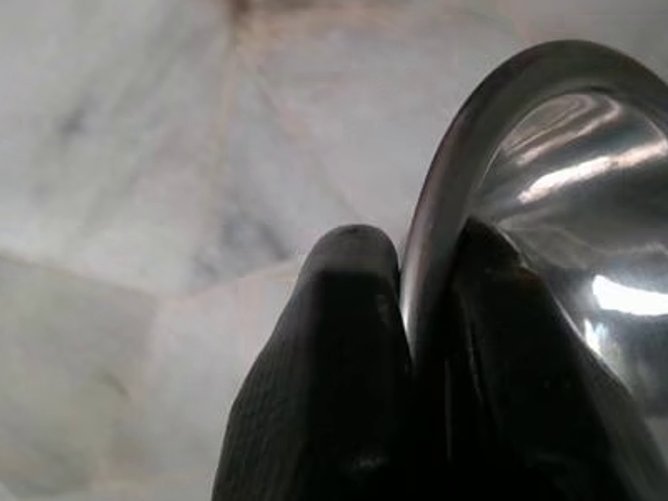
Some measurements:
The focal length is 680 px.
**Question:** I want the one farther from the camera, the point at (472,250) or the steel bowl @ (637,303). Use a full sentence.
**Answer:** For the point at (472,250) versus the steel bowl @ (637,303), the deeper object is the steel bowl @ (637,303).

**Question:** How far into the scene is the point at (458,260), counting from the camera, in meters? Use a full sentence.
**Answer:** The estimated depth of the point at (458,260) from the camera is 0.079 m.

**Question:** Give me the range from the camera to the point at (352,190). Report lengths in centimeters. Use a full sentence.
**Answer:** From the lens, the point at (352,190) is about 68.7 cm away.

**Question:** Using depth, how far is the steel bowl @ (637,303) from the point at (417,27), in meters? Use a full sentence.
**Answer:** In the real scene, the steel bowl @ (637,303) and the point at (417,27) are separated by 0.565 m, point to point.

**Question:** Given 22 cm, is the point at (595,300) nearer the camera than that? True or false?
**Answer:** True

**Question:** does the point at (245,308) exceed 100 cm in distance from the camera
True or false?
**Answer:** False

